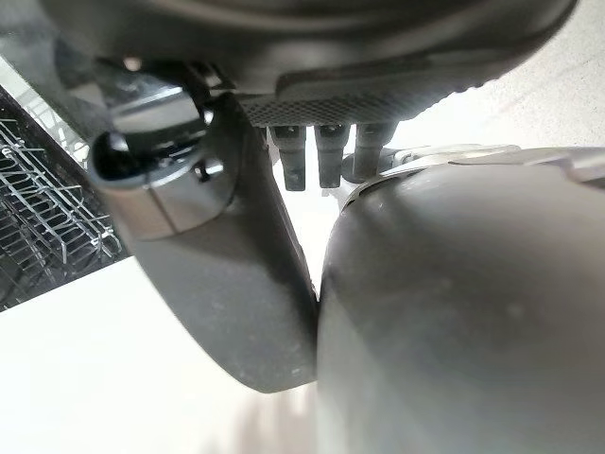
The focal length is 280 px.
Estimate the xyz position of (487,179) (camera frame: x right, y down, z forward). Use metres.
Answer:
(0.059, -0.019, 0.092)

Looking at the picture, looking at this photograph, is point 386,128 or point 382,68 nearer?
point 382,68

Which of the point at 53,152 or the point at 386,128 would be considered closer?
the point at 386,128

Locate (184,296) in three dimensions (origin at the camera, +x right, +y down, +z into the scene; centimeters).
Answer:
(-2.8, 1.4, 6.8)

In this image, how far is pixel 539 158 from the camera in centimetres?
9.6

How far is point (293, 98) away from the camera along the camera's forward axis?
62 mm

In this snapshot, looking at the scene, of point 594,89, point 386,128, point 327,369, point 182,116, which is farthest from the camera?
point 594,89

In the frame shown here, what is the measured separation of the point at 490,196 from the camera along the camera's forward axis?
3.22 inches

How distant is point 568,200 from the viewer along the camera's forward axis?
0.07 m

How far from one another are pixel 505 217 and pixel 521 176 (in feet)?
0.09

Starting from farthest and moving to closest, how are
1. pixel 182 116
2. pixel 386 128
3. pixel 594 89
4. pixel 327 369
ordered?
1. pixel 594 89
2. pixel 386 128
3. pixel 327 369
4. pixel 182 116

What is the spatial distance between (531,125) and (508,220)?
2.266 ft

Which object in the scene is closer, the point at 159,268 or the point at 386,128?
the point at 159,268

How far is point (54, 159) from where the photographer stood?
0.58 m

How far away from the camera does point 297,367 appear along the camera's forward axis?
0.280ft

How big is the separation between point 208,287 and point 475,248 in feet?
0.20

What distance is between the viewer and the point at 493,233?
2.65 inches

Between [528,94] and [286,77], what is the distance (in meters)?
0.75

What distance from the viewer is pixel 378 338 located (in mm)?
59

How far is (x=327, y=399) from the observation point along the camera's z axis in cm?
6.7

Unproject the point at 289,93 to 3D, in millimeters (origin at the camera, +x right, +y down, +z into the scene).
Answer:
(-2, -29, 58)

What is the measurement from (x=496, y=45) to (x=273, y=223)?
51 mm

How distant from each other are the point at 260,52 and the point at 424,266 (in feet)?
0.18
